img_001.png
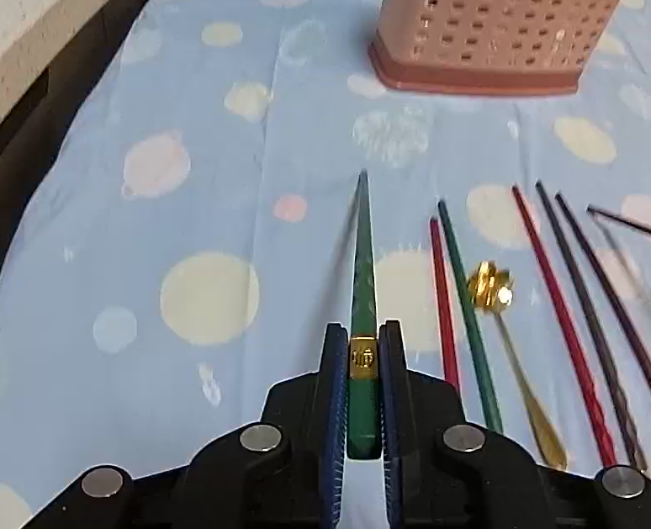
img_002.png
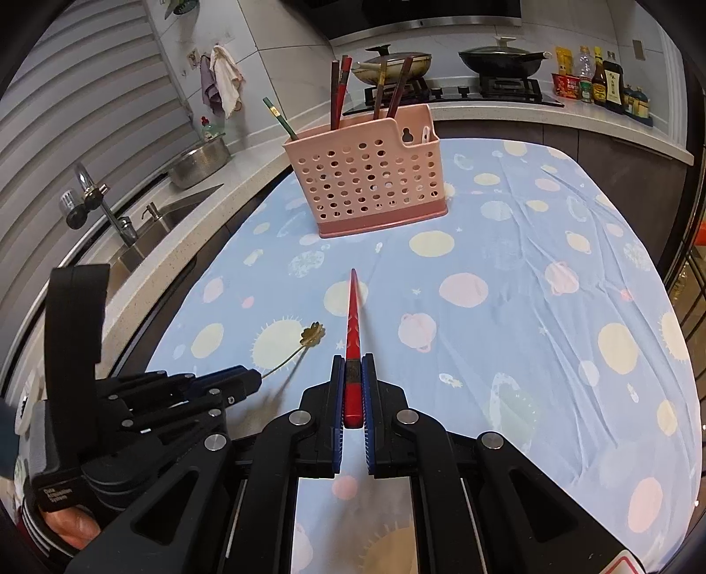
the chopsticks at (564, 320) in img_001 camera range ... 268 mm.
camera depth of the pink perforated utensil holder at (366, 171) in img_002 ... 302 mm.
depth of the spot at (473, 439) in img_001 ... 75 mm.
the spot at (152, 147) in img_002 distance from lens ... 740 mm.
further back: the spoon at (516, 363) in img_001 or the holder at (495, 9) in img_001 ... The holder.
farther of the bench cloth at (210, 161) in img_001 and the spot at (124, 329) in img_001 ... The bench cloth at (210, 161) in img_001.
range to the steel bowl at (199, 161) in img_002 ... 733 mm.
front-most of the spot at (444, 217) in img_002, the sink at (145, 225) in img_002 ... The spot at (444, 217) in img_002.
